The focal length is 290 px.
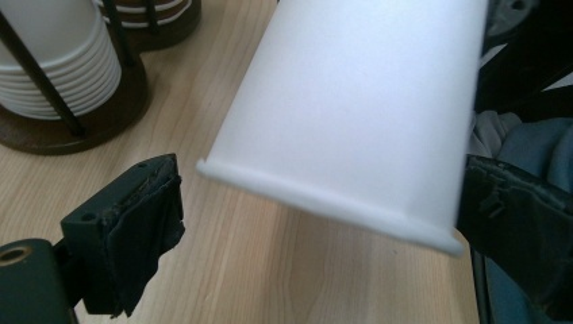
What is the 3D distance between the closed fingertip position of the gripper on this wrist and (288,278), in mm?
98

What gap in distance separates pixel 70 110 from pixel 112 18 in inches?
2.47

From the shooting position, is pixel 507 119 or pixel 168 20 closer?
pixel 168 20

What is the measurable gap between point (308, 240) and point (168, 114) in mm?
138

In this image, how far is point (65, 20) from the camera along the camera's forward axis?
0.488 ft

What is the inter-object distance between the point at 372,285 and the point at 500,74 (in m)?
0.326

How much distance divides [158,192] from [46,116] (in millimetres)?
160

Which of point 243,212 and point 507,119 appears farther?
point 507,119

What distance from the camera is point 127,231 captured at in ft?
0.212

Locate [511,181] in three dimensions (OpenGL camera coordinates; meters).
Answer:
(0.056, -0.005, -0.072)

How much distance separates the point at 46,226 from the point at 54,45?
10.1cm

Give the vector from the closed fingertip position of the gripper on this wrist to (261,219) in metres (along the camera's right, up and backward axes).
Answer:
(-0.026, -0.031, -0.085)

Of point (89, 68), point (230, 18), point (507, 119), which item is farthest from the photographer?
point (507, 119)

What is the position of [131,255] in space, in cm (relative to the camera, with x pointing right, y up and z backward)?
(-3.5, -2.1, -6.7)

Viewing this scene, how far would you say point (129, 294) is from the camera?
2.61 inches

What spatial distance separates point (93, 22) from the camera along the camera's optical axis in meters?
0.166

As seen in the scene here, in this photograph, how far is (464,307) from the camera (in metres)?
0.202

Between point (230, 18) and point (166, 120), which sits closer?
point (166, 120)

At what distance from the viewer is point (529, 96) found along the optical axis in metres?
0.339

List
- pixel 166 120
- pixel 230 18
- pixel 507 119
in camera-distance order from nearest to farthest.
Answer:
pixel 166 120, pixel 230 18, pixel 507 119

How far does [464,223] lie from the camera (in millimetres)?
85

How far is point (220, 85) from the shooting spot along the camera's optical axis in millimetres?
241

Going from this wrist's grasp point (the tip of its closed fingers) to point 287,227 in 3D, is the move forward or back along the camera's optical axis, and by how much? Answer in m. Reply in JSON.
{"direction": "forward", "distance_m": 0.086}

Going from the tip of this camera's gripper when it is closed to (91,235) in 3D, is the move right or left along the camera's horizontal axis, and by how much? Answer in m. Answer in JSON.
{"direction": "left", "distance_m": 0.048}

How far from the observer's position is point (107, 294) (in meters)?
0.062

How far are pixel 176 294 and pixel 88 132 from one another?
0.116 m

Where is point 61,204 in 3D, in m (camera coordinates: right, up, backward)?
(-0.136, -0.026, -0.176)
